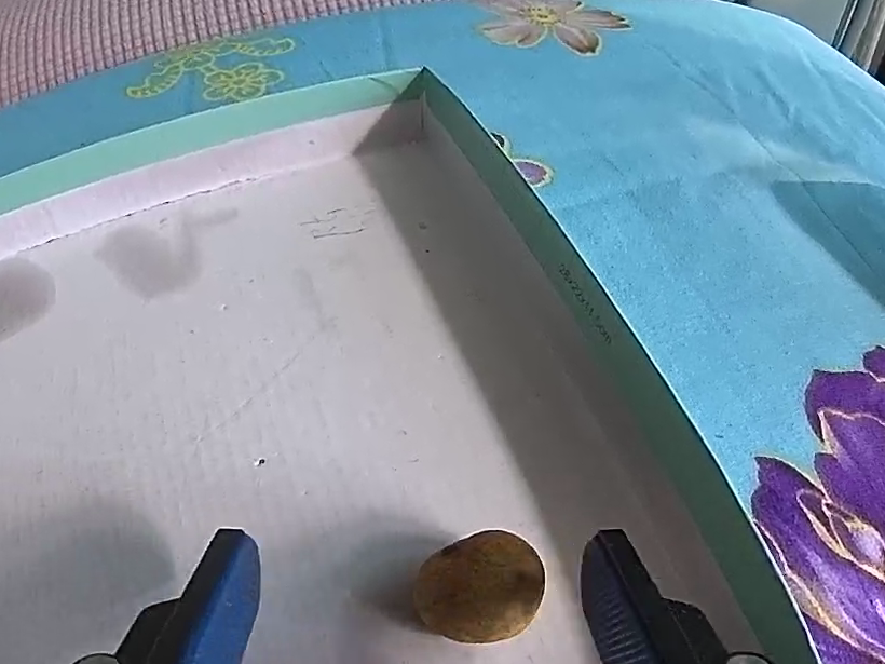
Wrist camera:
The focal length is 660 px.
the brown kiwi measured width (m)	0.026
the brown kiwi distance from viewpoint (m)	0.120
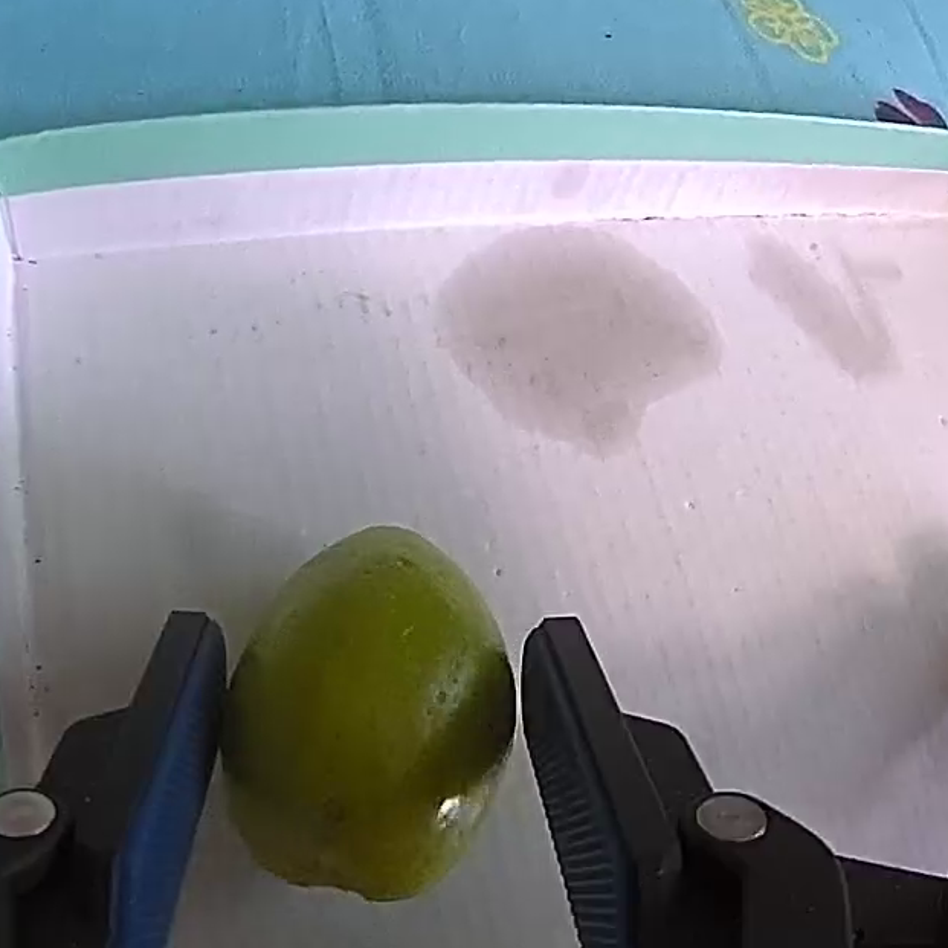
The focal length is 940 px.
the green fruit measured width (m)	0.035
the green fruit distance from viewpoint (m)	0.098
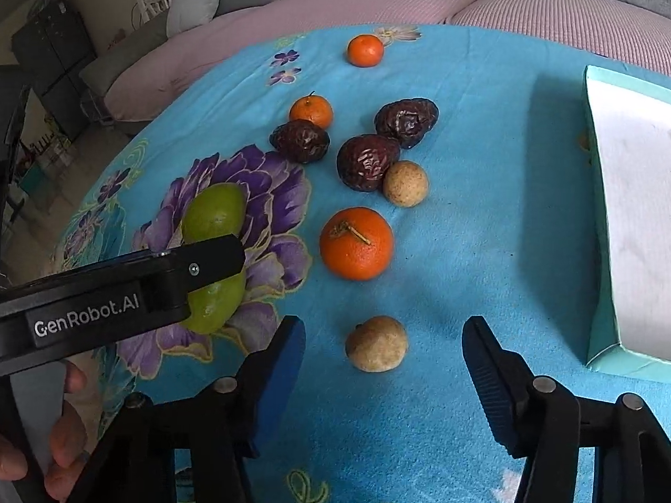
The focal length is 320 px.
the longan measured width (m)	0.025
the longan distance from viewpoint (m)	0.117
